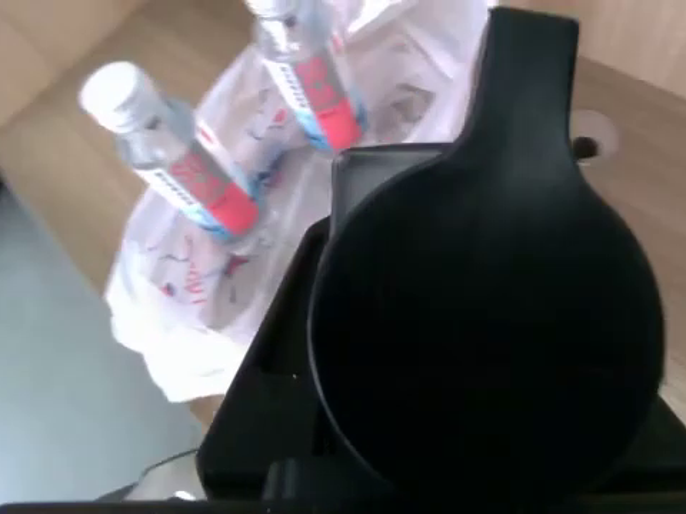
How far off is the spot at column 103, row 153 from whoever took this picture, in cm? Roughly 53.1cm.
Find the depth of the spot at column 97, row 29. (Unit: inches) Depth: 24.5in.
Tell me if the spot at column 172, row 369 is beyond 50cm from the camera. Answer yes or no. no
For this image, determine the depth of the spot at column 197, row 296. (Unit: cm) About 41.7cm from the camera.
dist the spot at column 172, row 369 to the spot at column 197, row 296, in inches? Approximately 4.1in.
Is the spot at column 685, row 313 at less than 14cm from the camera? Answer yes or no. no
